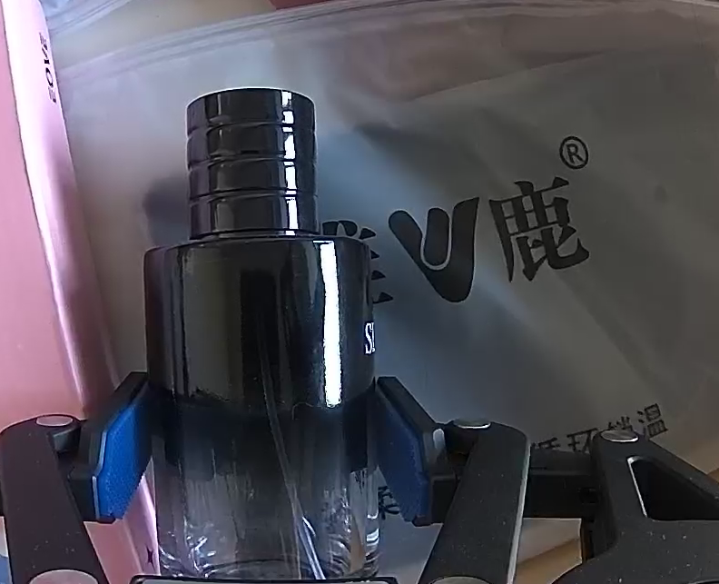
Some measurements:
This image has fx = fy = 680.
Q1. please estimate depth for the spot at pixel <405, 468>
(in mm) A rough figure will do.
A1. 111 millimetres

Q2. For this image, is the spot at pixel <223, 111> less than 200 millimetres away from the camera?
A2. yes

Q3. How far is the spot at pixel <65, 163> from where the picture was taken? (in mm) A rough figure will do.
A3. 154 millimetres

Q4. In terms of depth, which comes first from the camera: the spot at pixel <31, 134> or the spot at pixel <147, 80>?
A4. the spot at pixel <31, 134>

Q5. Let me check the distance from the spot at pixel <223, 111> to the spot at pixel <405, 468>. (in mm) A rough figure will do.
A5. 76 millimetres

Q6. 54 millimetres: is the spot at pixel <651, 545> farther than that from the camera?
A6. yes

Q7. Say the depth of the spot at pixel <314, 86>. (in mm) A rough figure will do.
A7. 172 millimetres

